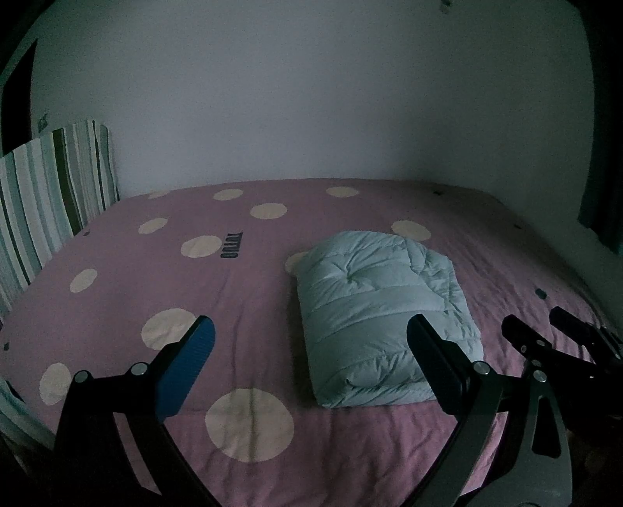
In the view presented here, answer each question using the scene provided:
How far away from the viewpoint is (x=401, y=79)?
2.209 feet

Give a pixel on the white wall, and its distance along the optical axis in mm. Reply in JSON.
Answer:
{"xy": [312, 98], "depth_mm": 724}

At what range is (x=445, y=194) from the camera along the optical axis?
2.756 ft

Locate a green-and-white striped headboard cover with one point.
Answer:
(47, 187)

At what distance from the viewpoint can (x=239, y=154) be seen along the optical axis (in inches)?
32.69

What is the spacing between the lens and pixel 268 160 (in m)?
0.852

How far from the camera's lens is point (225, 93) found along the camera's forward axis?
692mm

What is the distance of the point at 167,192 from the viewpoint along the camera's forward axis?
0.867 meters

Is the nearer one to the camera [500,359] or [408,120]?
[500,359]

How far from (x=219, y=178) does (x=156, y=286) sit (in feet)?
1.952

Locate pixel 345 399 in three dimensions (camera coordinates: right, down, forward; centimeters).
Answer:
(3.8, 16.0, 22.7)

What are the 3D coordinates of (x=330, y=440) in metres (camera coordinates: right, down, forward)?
(0.022, 0.210, 0.209)

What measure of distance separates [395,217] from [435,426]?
56.0cm

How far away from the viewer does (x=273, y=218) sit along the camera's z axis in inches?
25.46

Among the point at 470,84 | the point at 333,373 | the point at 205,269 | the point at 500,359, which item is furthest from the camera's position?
the point at 470,84

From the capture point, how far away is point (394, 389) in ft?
0.746

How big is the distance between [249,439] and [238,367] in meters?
0.106

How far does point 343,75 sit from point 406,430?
96.6 cm

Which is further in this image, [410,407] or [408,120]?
[408,120]
